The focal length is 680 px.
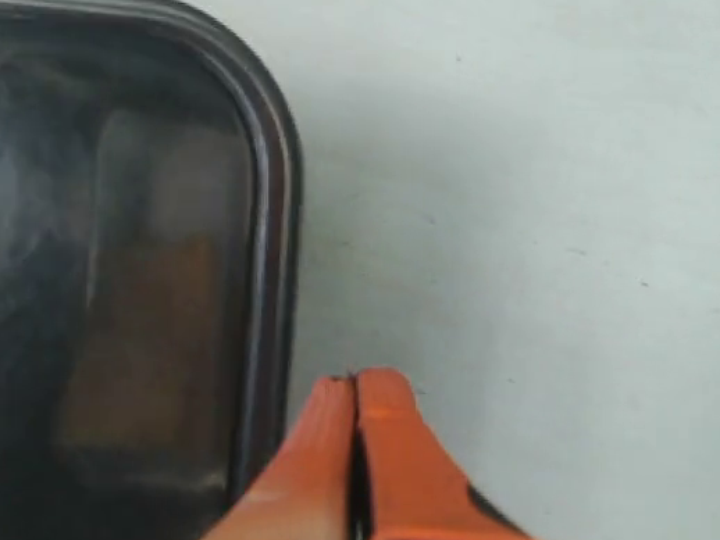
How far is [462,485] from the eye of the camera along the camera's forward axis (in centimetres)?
8.2

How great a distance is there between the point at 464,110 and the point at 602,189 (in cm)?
4.8

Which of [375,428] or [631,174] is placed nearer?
[375,428]

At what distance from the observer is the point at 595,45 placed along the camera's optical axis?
207 mm

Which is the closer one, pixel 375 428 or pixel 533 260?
pixel 375 428

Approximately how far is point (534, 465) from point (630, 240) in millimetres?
75

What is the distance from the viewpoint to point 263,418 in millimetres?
148

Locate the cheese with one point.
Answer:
(149,342)

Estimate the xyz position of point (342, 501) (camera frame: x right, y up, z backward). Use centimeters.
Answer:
(-0.2, -2.7, -8.0)

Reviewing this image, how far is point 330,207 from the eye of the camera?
0.216m

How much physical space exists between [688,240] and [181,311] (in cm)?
15.0

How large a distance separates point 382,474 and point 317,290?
0.135m

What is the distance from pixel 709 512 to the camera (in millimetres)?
210

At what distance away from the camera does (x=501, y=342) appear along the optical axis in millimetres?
213

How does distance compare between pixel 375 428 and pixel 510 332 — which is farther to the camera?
pixel 510 332

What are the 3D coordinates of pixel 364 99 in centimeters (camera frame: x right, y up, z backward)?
(0.2, 5.4, -21.3)

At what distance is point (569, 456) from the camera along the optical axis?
0.213 m

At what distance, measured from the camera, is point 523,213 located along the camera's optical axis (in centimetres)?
21.1
